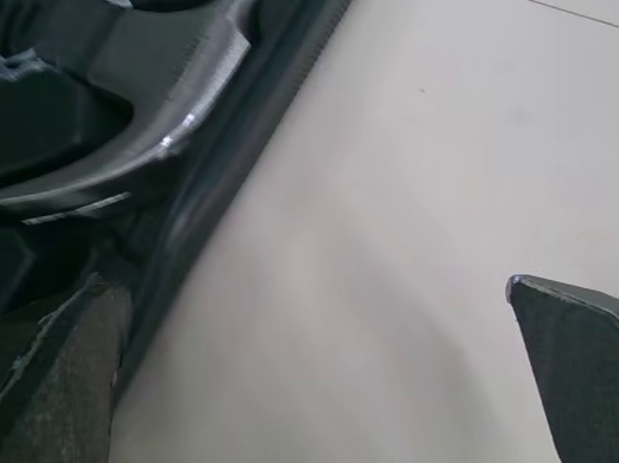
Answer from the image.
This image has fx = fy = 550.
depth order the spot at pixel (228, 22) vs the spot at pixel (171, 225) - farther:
spot at pixel (228, 22)
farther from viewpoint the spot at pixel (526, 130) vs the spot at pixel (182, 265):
spot at pixel (526, 130)
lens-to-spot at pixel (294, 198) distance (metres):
0.15
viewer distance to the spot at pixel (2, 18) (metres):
0.15
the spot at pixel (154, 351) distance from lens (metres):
0.14
